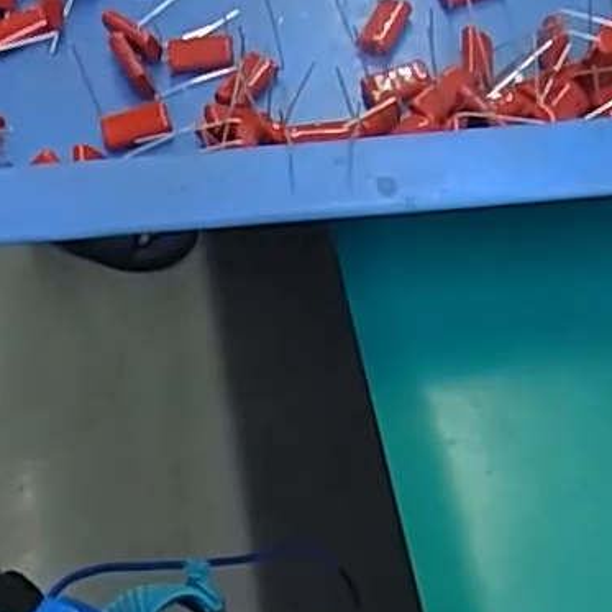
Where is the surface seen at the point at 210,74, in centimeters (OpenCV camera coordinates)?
(-2.3, -5.7, 23.1)

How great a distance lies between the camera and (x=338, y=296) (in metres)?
1.127

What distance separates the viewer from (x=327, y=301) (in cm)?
113.8

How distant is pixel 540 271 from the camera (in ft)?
0.648

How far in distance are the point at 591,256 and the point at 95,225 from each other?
10.2cm

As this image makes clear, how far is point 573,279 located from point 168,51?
114 millimetres

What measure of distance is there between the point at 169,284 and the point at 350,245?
969 mm

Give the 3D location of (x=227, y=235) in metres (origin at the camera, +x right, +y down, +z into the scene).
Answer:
(-0.090, -0.082, 1.086)

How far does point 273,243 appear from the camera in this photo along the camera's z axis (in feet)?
3.563

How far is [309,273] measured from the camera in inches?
43.92

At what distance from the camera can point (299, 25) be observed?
0.782 ft

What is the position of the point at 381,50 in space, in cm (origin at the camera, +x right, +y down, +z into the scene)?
(1.9, -6.4, 23.3)

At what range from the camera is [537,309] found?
0.645 ft

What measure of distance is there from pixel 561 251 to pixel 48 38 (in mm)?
140

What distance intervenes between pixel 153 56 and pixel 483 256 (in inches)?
3.80

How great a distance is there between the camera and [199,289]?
1.149 m

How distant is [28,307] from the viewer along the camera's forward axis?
1.193m

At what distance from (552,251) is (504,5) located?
0.246 ft
